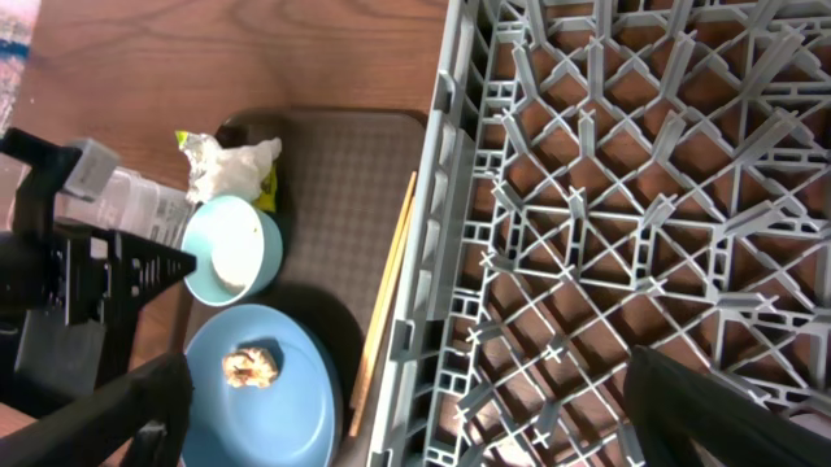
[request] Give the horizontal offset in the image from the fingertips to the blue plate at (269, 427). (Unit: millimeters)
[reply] Roughly 153 millimeters to the left for the blue plate at (269, 427).
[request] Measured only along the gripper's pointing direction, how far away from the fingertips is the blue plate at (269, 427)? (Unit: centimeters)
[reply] About 24.7 centimeters, forward only.
